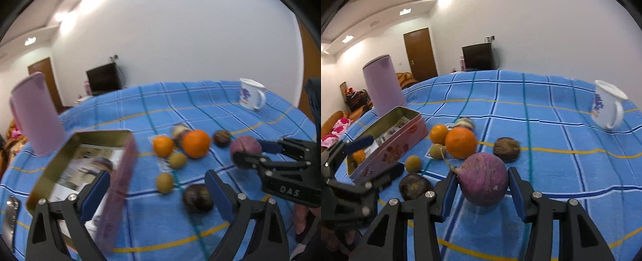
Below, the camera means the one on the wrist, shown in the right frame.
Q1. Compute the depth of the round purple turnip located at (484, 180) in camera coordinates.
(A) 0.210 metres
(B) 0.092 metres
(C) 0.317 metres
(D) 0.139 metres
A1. B

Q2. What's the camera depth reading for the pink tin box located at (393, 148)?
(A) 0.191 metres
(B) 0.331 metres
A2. A

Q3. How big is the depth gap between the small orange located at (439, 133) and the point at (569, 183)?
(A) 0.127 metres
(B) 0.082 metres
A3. B

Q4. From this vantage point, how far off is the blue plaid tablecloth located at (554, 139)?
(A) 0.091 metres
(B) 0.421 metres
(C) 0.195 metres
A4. C

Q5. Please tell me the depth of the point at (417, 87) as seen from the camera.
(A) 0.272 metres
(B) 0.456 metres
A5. B

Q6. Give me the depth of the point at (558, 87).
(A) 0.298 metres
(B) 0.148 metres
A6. A

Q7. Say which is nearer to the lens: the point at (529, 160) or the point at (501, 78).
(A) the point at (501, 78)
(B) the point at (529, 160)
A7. B

